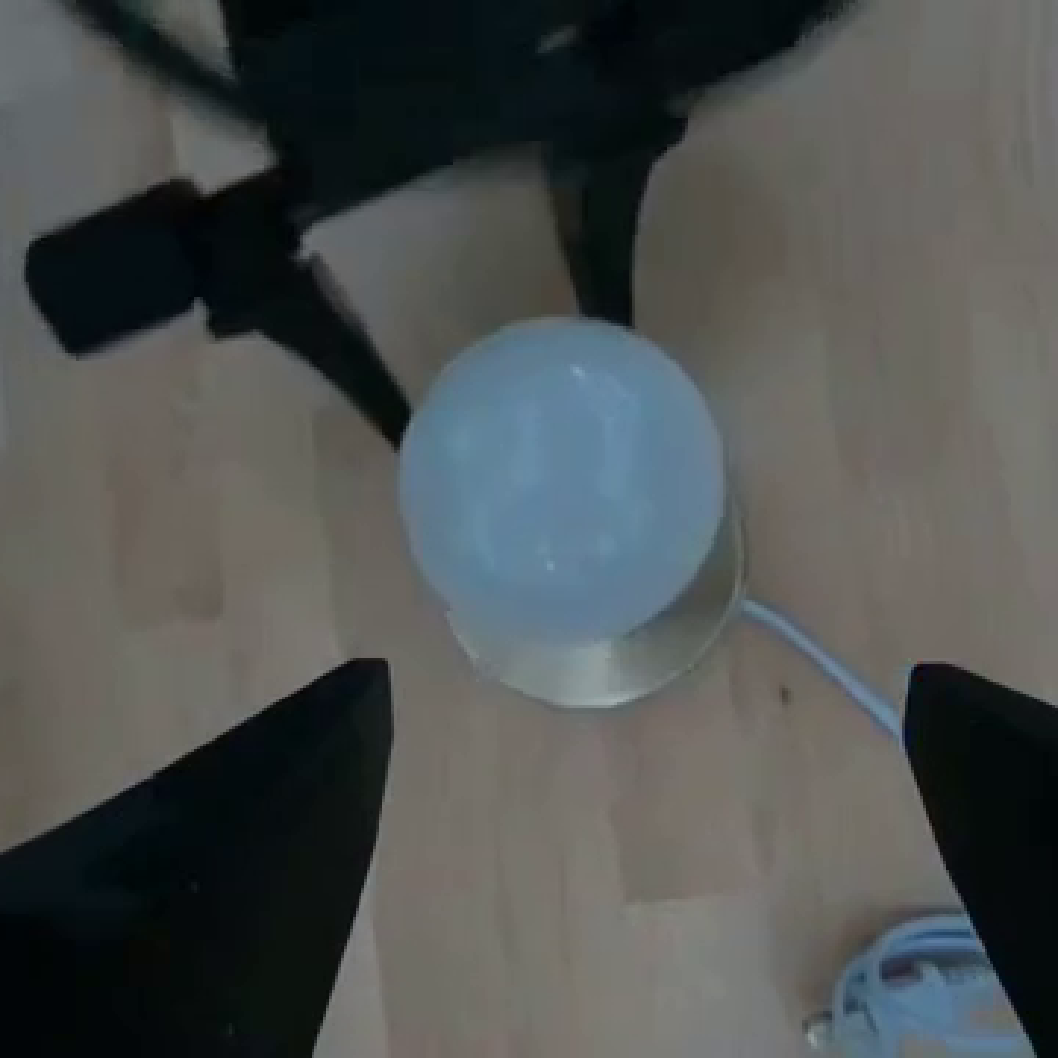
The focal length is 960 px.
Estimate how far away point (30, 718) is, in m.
0.36
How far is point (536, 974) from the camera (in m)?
0.31
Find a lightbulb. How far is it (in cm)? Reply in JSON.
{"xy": [562, 489], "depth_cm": 17.2}
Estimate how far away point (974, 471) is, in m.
0.29
